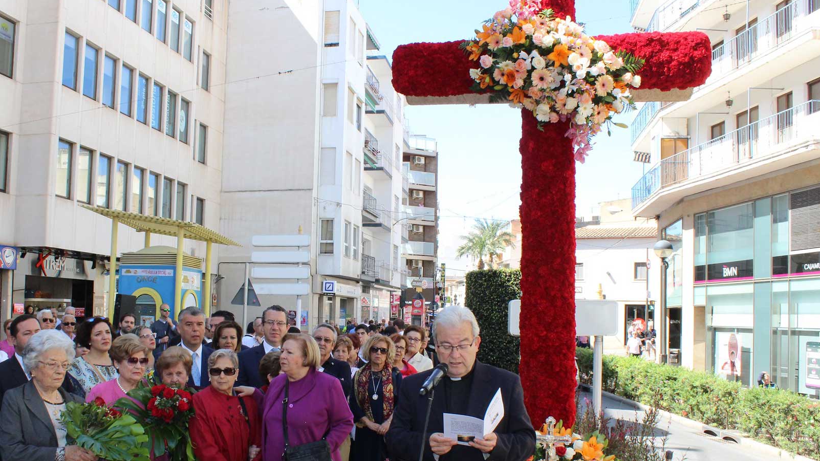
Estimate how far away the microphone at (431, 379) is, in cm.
388.3
